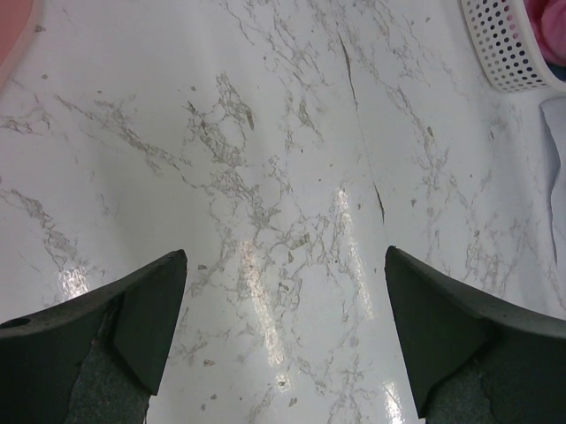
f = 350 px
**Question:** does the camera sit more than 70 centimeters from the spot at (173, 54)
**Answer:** nope

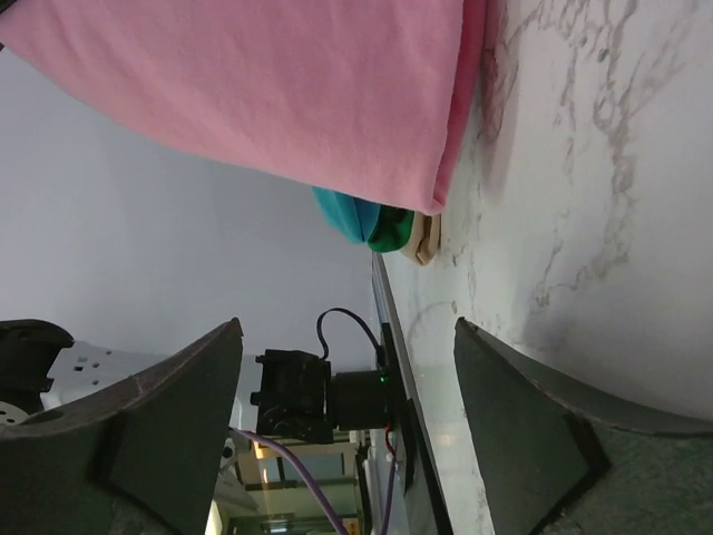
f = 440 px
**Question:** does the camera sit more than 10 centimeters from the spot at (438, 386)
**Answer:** yep

